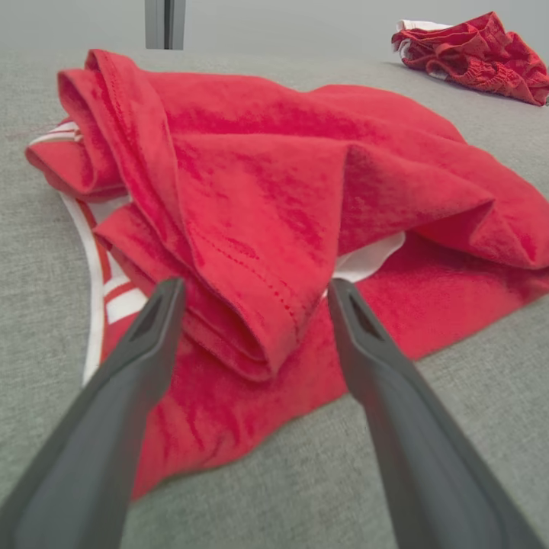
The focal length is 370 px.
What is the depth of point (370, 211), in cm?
14.6
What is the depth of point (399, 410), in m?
0.07
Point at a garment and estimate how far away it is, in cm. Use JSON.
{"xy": [476, 54], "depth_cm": 39.9}
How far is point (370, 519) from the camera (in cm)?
11.4
